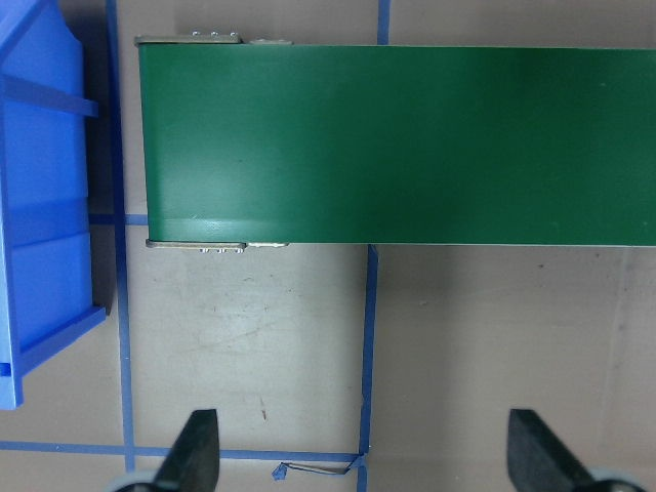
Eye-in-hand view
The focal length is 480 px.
Is the blue bin at (48, 312) still farther away than 0.5 metres along the line the tool tip is pointing?
Answer: nope
